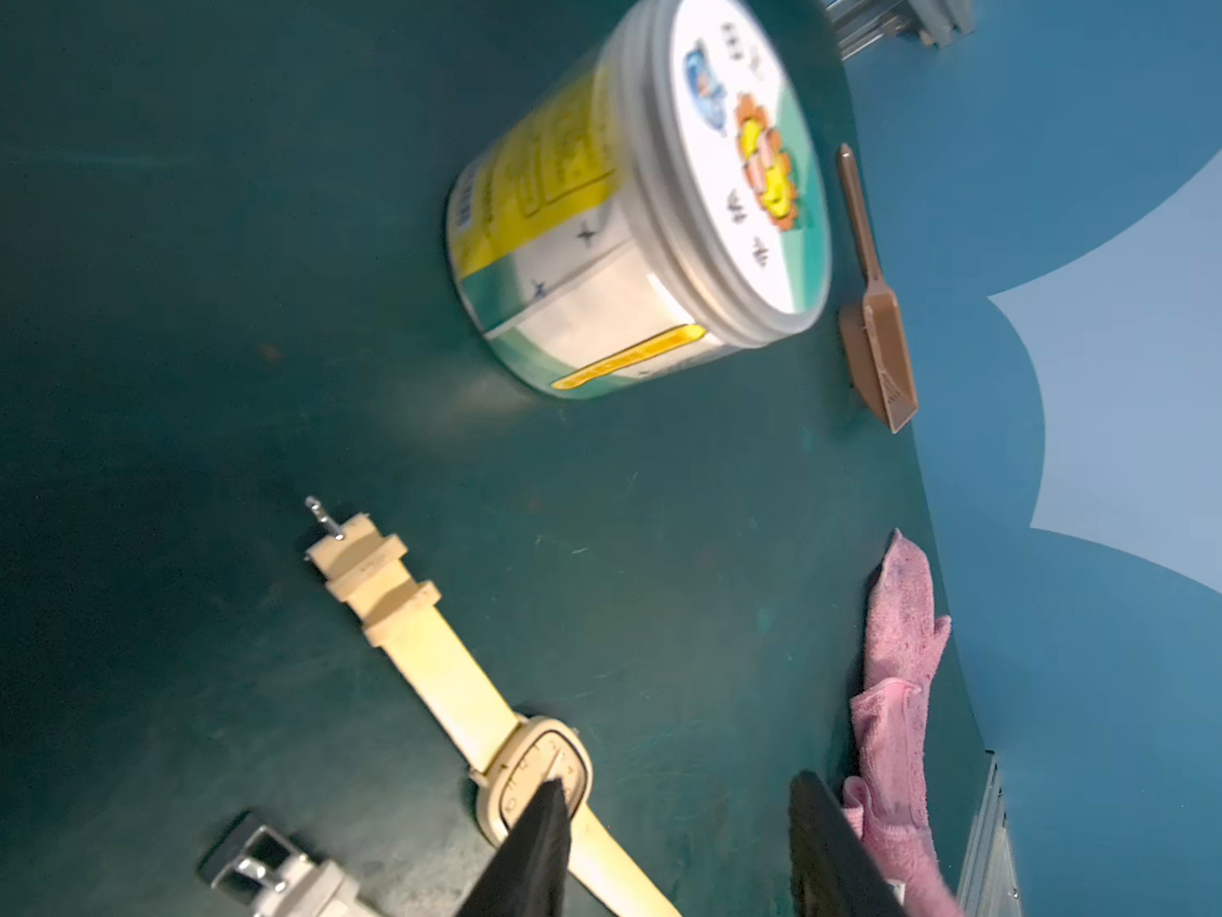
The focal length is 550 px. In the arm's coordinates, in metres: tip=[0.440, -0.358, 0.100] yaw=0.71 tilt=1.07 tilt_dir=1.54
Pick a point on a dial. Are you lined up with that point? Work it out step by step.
Dial: at (524, 761)
Where the gripper would land if lowered vertically: (439, 729)
Offset right in the picture ≈ 0.026 m
Offset up in the picture ≈ -0.012 m
Picture right, in the arm's axes = (cos(yaw), sin(yaw)) = (cos(0.71), sin(0.71)) = (0.758, 0.652)
Picture up, in the arm's axes = (-sin(yaw), cos(yaw)) = (-0.652, 0.758)
Move = offset right × picture right + offset up × picture up = 0.026 × (0.758, 0.652) + (-0.012) × (-0.652, 0.758) = (0.028, 0.008) m
Target = tip + move = (0.440, -0.358) + (0.028, 0.008) = (0.468, -0.350) m
Length of the move = √(0.028² + 0.008²) = 0.029 m
Lined up (within 0.02 m)? 0.029 ≥ 0.02, so no
